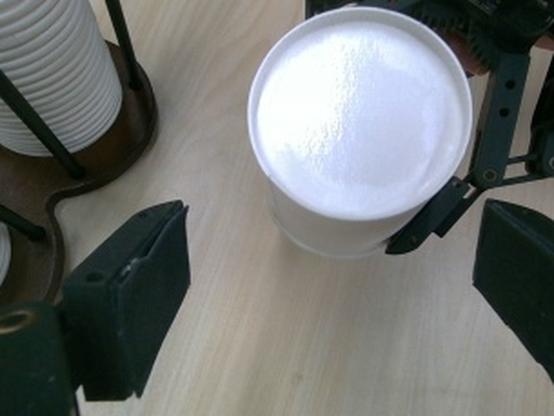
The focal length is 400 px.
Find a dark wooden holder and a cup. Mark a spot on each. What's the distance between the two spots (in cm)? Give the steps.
Dark wooden holder: at (26, 182), depth: about 20.8 cm
Cup: at (360, 95), depth: about 10.2 cm
Offset across the image: about 16.1 cm
Depth offset = 20.8 - 10.2 = 10.6 cm
Distance = sqrt(offset across the image^2 + depth offset^2) = sqrt(16.1^2 + 10.6^2) = 19.3 cm
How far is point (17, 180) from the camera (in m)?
0.208
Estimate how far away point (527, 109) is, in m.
0.296
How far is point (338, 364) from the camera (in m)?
0.213
